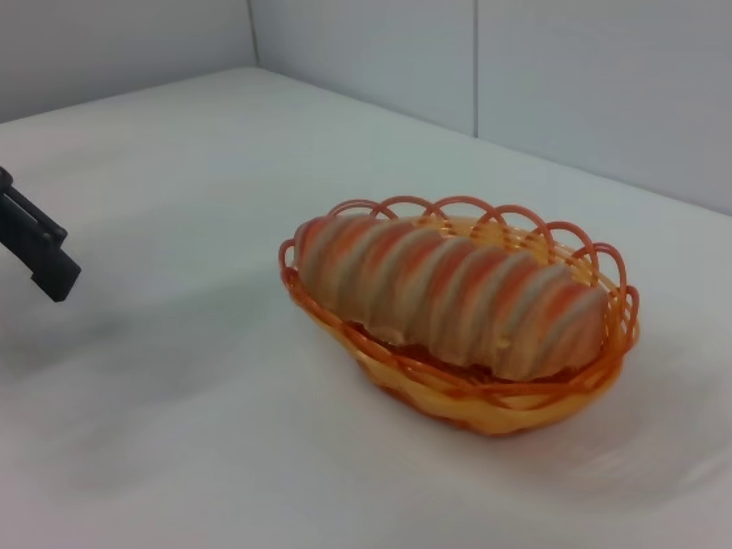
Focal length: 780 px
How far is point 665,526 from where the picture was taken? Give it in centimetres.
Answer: 27.4
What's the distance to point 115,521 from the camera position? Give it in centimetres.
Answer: 30.0
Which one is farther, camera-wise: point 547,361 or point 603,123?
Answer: point 603,123
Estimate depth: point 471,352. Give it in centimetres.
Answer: 31.4
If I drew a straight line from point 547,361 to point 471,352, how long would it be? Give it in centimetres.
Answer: 3.1
